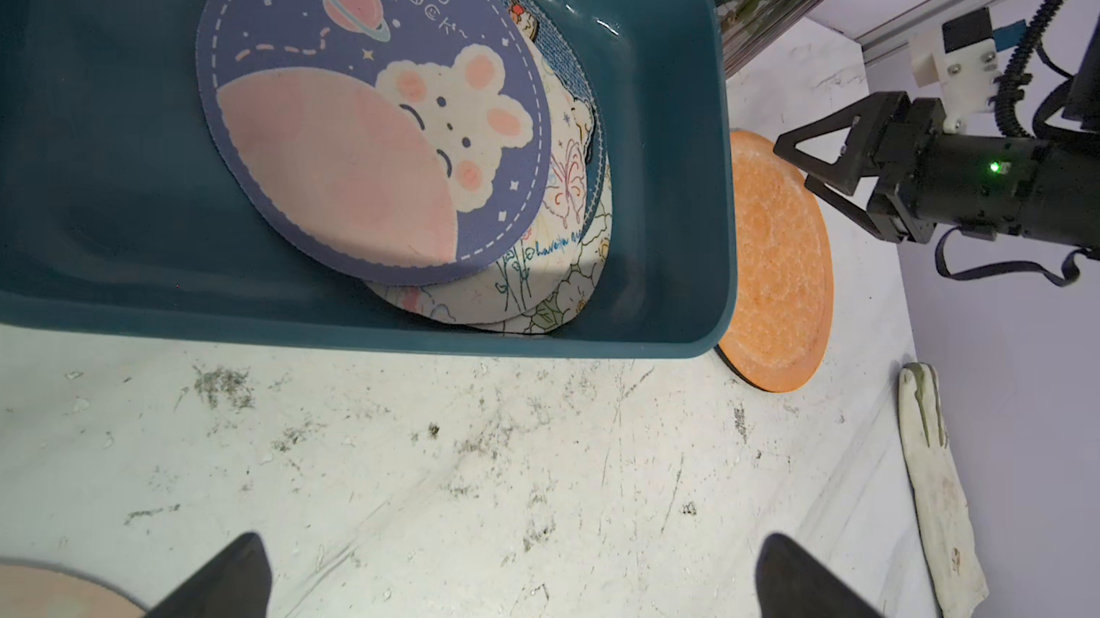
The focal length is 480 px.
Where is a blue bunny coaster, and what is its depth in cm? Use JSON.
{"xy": [362, 100], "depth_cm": 22.9}
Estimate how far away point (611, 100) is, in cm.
34.5
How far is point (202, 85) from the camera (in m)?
0.206
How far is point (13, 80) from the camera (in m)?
0.181
